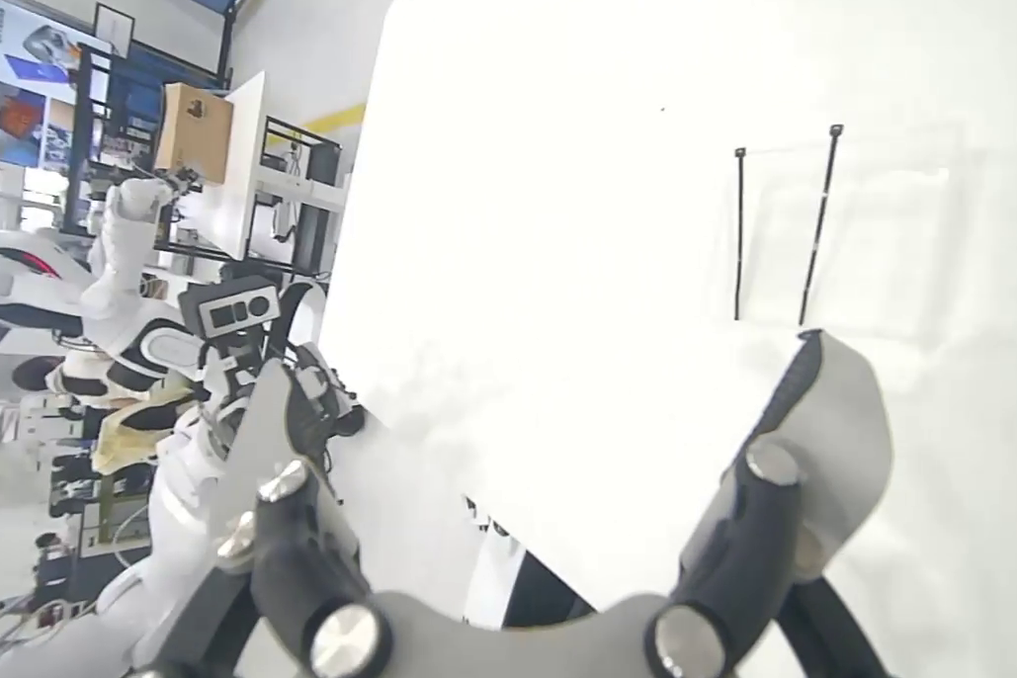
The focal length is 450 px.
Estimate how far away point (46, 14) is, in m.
3.315
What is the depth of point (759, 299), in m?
0.265
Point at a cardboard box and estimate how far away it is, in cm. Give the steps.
Position in the image: (198, 119)
Opposite edges: (161, 128), (229, 138)
Size in the image = √((229 - 161)² + (138 - 128)²) = 69 px
Physical size ≈ 23.2 cm
Depth = focal length · physical size / size in the image = 450 · 23.2 / 69 = 151.3 cm
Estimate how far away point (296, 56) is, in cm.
281.3
